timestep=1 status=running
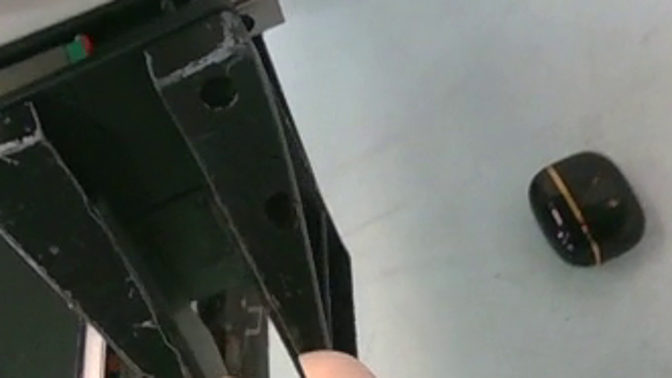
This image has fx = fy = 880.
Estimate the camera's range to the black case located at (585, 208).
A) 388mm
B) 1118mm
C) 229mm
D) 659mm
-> A) 388mm
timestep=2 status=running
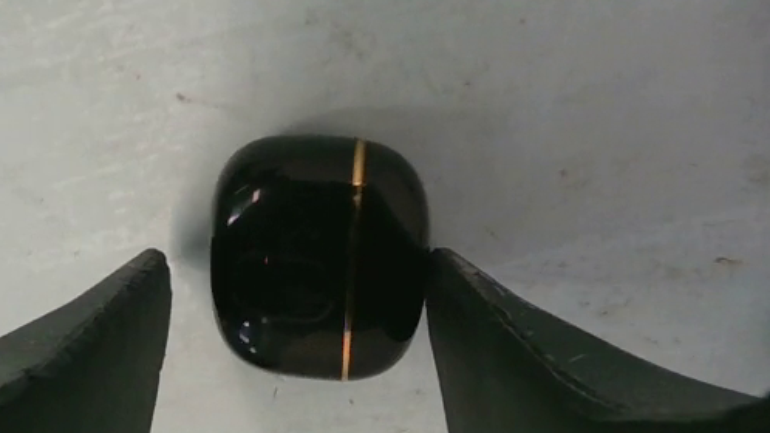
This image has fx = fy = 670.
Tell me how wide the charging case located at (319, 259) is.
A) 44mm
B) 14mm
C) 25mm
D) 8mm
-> A) 44mm
